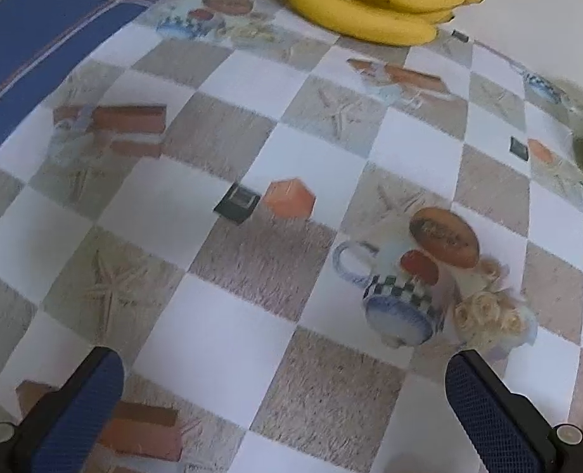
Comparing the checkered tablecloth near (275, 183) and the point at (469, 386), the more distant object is the checkered tablecloth near (275, 183).
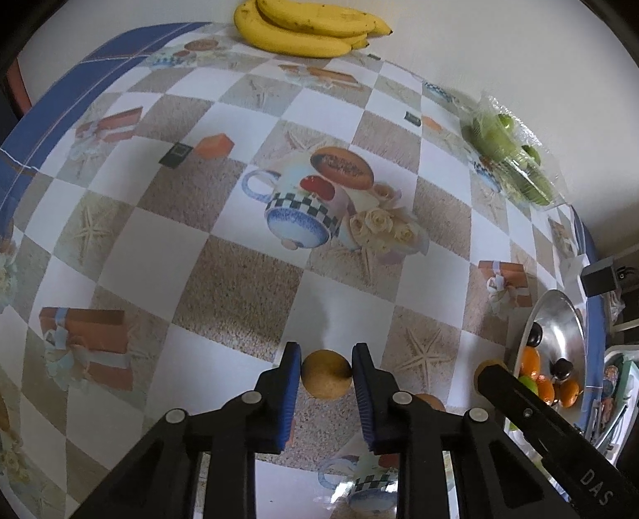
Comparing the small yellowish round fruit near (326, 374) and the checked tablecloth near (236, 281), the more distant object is the checked tablecloth.
